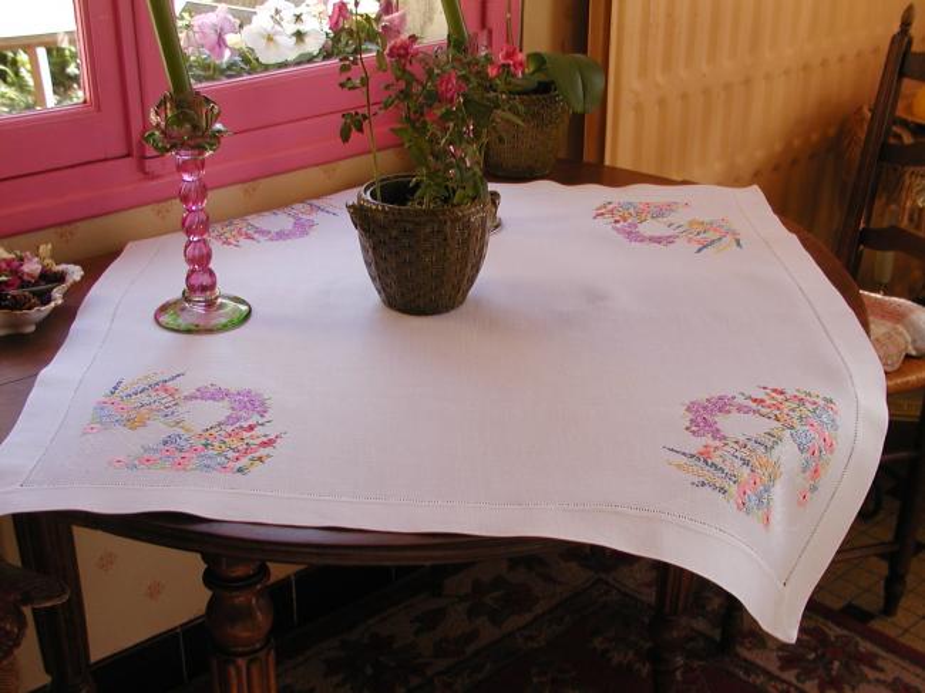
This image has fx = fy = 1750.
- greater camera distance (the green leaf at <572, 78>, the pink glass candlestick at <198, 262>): the green leaf
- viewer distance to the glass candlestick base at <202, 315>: 1.7 m
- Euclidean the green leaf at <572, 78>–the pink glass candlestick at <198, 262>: 0.6 m
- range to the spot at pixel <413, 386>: 1.6 m
